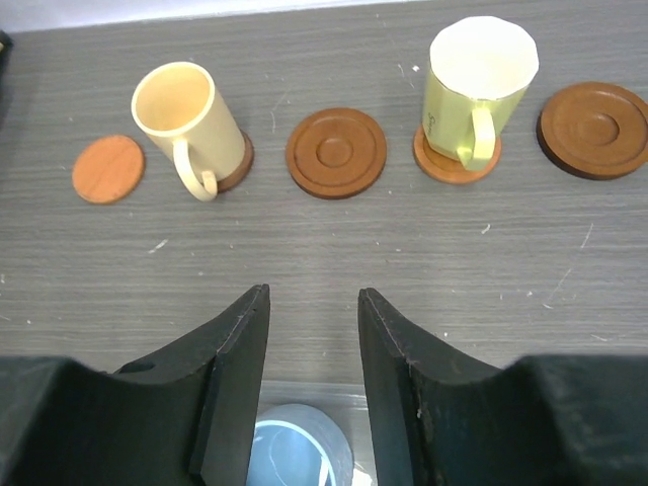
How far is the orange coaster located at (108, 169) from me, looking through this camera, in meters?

about 0.465 meters

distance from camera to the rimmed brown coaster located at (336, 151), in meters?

about 0.433 meters

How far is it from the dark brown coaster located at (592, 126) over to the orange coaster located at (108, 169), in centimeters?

about 53.2 centimeters

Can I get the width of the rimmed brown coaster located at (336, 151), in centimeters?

about 10.8 centimeters

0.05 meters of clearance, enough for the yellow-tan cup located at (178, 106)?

no

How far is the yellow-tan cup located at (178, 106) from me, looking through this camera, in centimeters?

about 40.6 centimeters

